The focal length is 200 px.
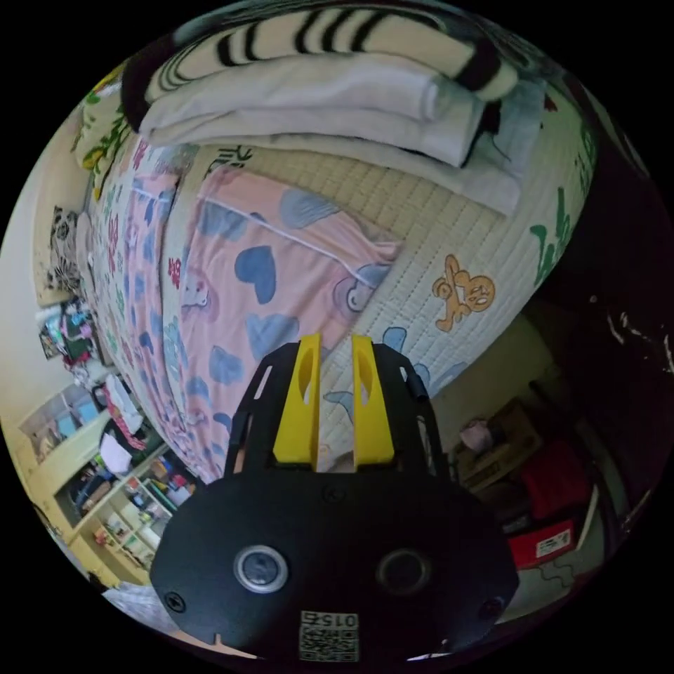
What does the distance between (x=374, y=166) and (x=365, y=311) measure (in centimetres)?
11.8

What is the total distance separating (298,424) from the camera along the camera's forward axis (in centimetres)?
6.8

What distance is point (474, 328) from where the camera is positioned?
0.146m

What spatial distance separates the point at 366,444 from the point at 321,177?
0.179 m

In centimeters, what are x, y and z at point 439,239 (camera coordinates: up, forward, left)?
(7.6, 12.5, -7.4)

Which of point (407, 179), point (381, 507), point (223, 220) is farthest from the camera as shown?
point (223, 220)

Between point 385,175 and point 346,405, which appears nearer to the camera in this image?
point 385,175

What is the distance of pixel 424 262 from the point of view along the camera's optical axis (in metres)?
0.136

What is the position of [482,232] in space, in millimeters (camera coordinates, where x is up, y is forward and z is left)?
(84, 113, -108)

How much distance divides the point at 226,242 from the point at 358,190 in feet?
0.438

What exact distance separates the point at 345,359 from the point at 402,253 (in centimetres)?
10.5

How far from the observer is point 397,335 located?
0.164m

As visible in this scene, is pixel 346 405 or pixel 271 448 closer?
pixel 271 448

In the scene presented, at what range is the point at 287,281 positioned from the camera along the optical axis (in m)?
0.166

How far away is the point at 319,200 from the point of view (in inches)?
5.15

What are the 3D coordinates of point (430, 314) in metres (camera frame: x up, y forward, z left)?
(0.023, 0.151, -0.073)

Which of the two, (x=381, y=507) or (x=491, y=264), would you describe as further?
(x=491, y=264)

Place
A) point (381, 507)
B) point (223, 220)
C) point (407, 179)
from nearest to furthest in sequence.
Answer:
point (381, 507)
point (407, 179)
point (223, 220)

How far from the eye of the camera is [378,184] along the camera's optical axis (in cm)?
11.9

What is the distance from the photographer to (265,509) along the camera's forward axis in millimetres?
39

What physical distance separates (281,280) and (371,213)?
0.094m

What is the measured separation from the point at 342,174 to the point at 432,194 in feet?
0.229

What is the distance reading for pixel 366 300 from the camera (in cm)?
15.7
